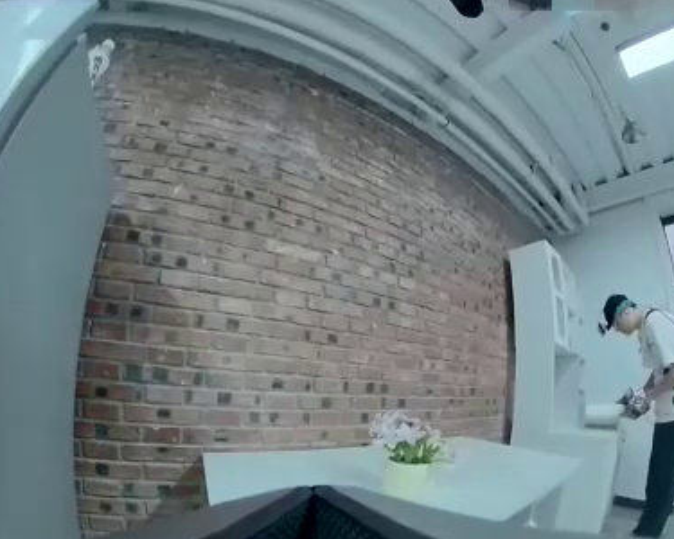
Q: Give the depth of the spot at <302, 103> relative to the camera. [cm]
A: Roughly 122.9cm from the viewpoint.
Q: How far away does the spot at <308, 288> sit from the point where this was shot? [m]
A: 0.945m, roughly.
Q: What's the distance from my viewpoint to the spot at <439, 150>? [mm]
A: Its depth is about 1711mm.
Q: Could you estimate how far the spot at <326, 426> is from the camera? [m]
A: Somewhere near 0.816m.
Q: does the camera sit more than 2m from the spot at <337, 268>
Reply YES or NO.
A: NO.
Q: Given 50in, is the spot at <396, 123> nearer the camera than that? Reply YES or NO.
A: NO.
